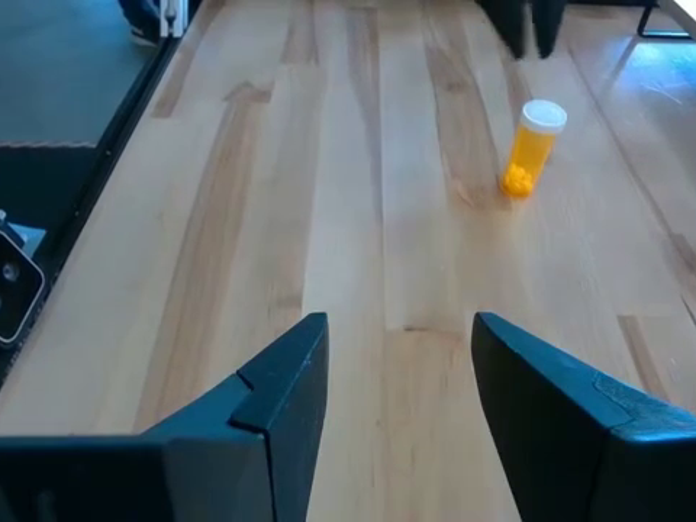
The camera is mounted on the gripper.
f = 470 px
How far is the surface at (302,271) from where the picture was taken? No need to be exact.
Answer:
The camera is 0.28 m from the surface at (302,271).
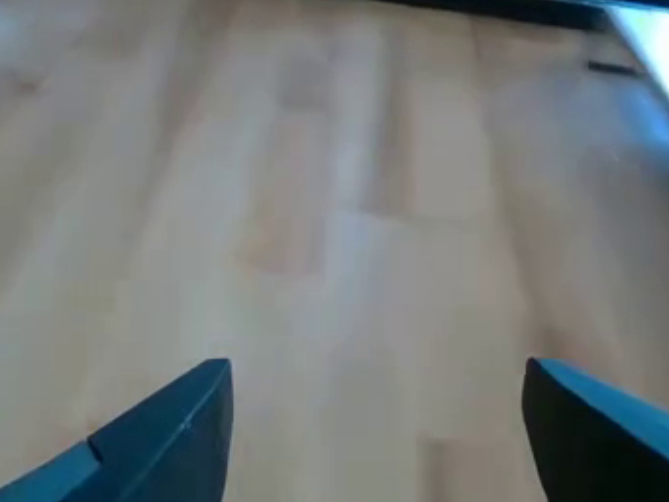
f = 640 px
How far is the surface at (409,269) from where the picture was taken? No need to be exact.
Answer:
The camera is 0.30 m from the surface at (409,269).
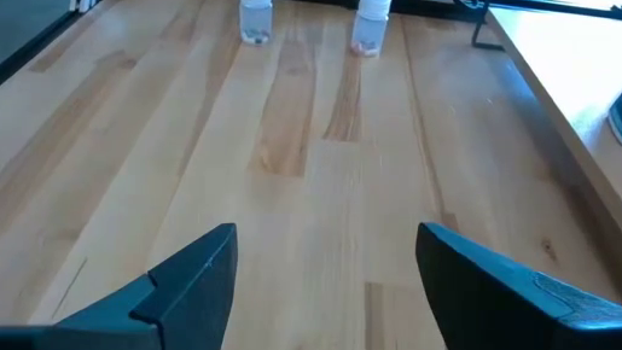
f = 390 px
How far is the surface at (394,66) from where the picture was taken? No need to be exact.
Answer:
The camera is 0.42 m from the surface at (394,66).
